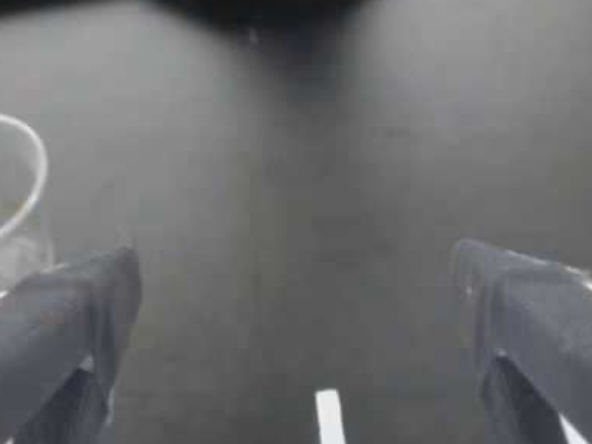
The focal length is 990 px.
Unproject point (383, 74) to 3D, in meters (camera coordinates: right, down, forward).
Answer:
(0.048, -0.081, 0.539)

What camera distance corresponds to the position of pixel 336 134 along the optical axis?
0.516 meters

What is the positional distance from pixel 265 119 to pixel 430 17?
4.60 inches

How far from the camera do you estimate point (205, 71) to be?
0.558 meters

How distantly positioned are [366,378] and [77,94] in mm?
247

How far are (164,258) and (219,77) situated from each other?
0.410ft

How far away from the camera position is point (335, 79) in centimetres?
54.1

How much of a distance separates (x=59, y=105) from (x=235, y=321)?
18.5cm

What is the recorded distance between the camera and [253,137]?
52.2cm

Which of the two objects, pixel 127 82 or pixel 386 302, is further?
pixel 127 82

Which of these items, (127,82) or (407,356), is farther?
(127,82)

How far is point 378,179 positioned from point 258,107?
0.280ft

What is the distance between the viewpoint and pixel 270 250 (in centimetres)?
47.5

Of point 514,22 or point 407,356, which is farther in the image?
point 514,22

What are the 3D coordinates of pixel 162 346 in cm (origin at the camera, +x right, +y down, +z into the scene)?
(-6.1, 5.7, 44.9)

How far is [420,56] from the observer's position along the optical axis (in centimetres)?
54.4

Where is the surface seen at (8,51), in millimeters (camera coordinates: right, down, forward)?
(-173, -103, 590)

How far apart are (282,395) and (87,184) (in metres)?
0.167

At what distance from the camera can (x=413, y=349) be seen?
1.419ft

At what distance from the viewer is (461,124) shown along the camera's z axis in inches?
20.07

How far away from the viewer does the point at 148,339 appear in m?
0.452
